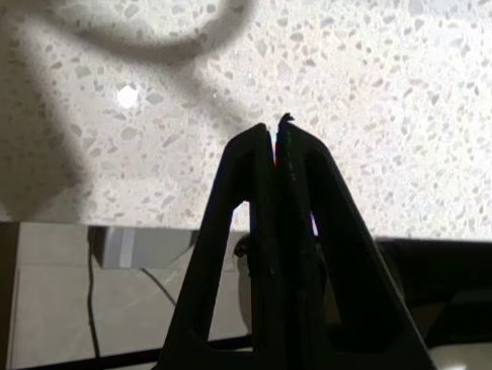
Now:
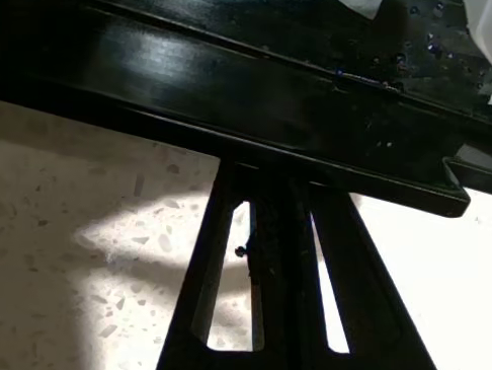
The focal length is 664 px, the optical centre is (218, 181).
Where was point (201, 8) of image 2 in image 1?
out of view
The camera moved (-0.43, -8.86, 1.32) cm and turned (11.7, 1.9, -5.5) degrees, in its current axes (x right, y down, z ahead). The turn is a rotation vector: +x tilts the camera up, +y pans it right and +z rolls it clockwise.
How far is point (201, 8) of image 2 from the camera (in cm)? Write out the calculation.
In image 1: out of view, so can't triangulate
Depth ≈ 13.0 cm
